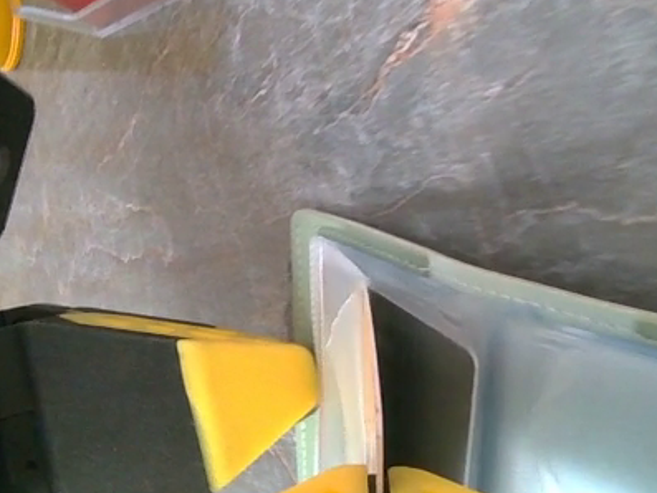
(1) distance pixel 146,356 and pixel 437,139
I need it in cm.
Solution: 7.9 centimetres
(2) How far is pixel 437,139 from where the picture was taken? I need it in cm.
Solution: 13.1 centimetres
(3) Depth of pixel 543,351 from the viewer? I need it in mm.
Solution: 112 millimetres
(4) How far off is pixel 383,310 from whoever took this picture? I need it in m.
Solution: 0.145 metres
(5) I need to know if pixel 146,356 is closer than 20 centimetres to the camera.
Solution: yes
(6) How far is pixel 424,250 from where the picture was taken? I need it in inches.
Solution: 5.4 inches
